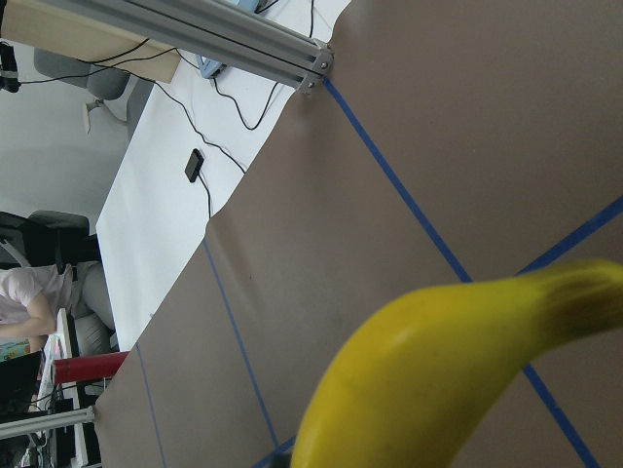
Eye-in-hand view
From the lens, pixel (539, 94) is about 0.402 m away.
From the lens, pixel (427, 385) is about 0.133 m away.
From the lens, pixel (445, 348) is about 0.137 m away.
From the lens, pixel (449, 431) is about 0.133 m away.
From the lens, pixel (340, 407) is about 0.133 m away.
From the lens, pixel (516, 35) is about 0.421 m away.
The distance from pixel (259, 358) to pixel (539, 94) is 0.525 m.
As the crow flies, pixel (516, 35) to pixel (340, 407) is 0.415 m.
